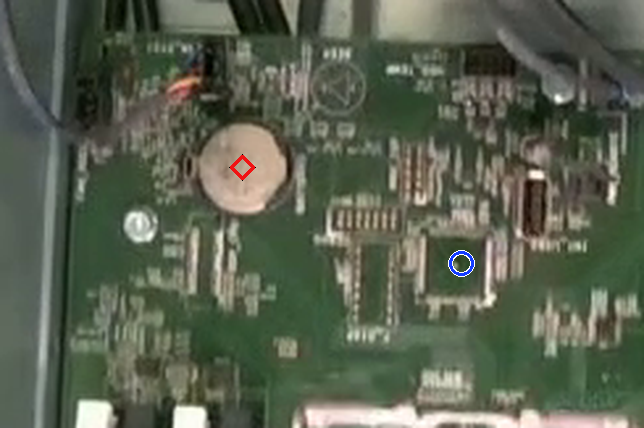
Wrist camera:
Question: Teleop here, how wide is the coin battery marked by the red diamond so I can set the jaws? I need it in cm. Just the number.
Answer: 2.1

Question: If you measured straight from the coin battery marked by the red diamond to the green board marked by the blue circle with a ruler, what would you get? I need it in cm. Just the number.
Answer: 5.4

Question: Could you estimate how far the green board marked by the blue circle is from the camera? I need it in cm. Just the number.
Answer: 23.7

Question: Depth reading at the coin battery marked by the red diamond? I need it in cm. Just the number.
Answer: 23.3

